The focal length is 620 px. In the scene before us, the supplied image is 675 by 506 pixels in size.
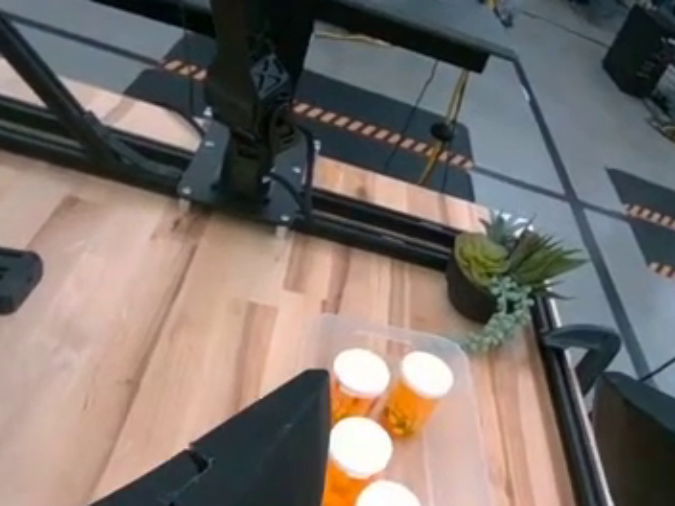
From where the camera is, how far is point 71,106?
0.663 meters

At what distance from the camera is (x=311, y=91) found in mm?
2876

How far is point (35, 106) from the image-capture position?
0.727 metres

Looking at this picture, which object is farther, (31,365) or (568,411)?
(568,411)

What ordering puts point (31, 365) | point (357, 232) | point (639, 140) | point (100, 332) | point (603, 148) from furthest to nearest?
point (639, 140) > point (603, 148) > point (357, 232) > point (100, 332) > point (31, 365)

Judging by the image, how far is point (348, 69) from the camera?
317.8cm

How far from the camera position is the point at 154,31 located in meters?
3.015

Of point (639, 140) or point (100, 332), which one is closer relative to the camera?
point (100, 332)

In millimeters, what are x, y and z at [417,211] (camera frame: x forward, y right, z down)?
(809, 106, -53)

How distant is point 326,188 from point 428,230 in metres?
0.137

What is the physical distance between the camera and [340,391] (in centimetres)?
47.4

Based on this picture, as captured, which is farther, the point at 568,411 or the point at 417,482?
the point at 568,411

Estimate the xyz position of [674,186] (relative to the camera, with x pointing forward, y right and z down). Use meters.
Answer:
(3.366, 1.921, -0.382)

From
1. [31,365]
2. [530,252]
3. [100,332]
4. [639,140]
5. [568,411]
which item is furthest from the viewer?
[639,140]

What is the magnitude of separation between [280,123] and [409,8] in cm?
49.3

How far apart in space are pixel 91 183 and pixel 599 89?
14.196 ft

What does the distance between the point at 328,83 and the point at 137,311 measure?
2572 millimetres

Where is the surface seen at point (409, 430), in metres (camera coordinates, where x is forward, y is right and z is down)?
(0.523, 0.063, 0.152)

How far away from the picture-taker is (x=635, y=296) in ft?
7.864

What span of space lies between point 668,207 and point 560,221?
87.3 cm

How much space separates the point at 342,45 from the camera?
3.405 meters

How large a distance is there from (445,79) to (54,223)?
10.179 feet

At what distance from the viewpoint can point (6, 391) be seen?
47.6 centimetres
